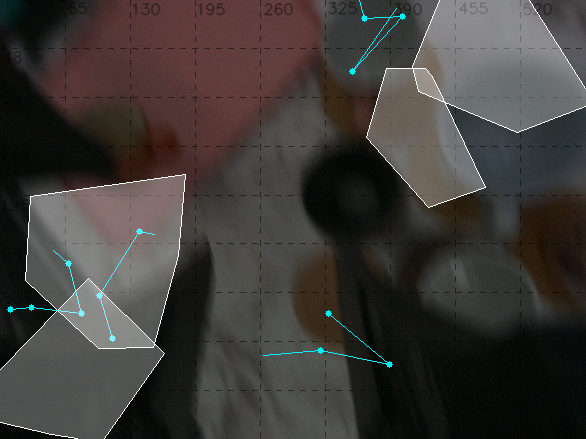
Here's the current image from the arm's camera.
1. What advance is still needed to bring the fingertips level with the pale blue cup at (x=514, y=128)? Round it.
13 cm
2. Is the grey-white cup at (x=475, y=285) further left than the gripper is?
no
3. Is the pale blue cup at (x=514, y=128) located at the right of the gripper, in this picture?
yes
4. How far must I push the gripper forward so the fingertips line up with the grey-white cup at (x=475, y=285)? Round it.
6 cm
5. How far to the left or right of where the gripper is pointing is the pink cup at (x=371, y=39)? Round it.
7 cm right
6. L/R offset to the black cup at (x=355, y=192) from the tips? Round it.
6 cm right
